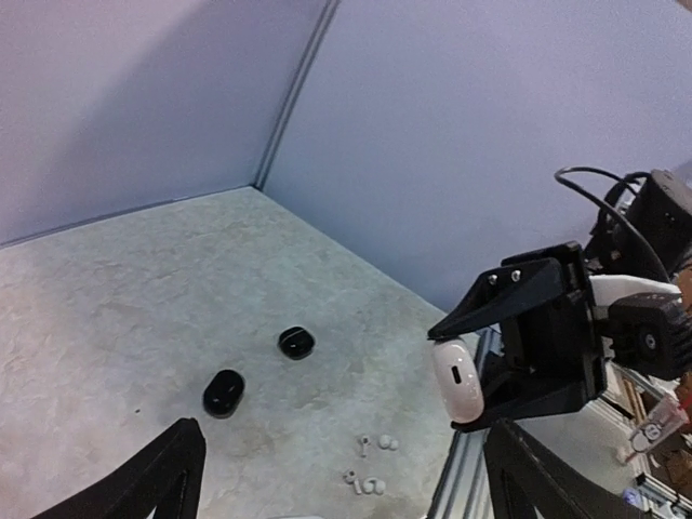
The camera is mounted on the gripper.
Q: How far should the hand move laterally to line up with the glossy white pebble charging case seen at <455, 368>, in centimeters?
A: Maybe 5.3 cm right.
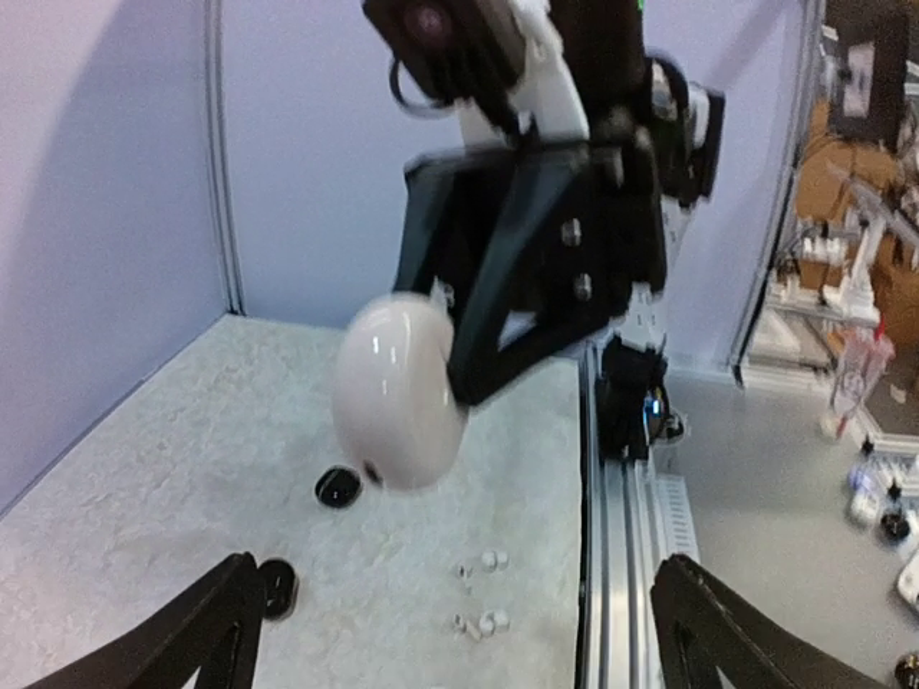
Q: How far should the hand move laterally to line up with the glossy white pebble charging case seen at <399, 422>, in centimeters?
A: Maybe 1.3 cm left.
